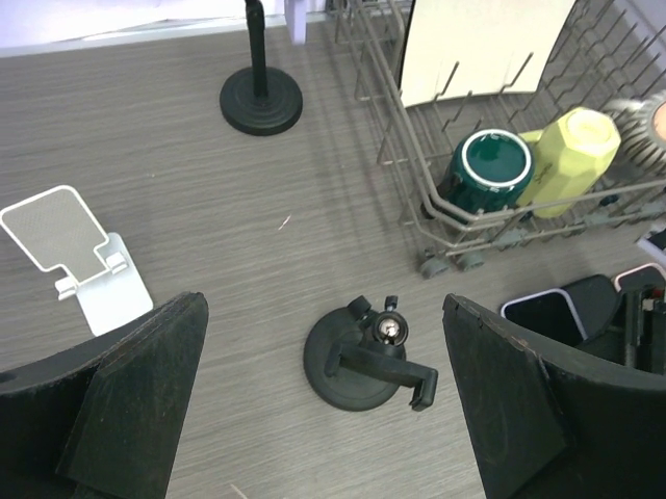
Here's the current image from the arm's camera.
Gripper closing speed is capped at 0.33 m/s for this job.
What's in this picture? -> A gripper's view of a grey wood-look surface with a round-based black stand, a white folding stand, a wire rack holding a few items, and some dark flat devices.
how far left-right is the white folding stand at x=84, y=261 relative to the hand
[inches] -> left: 9.3 inches
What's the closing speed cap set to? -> The closing speed cap is 0.33 m/s.
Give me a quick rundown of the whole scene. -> The two dark gripper fingers reach in from the bottom over a grey wood-grain surface, with a black holder on a round base between them. A white folding stand lies on the left and another black round base with a post is near the top. On the right, a wire rack holds a dark green cylindrical item, a yellow-green item and a ridged light one, with dark flat devices lying below it.
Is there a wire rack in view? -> Yes, there's a metal wire rack at the upper right.
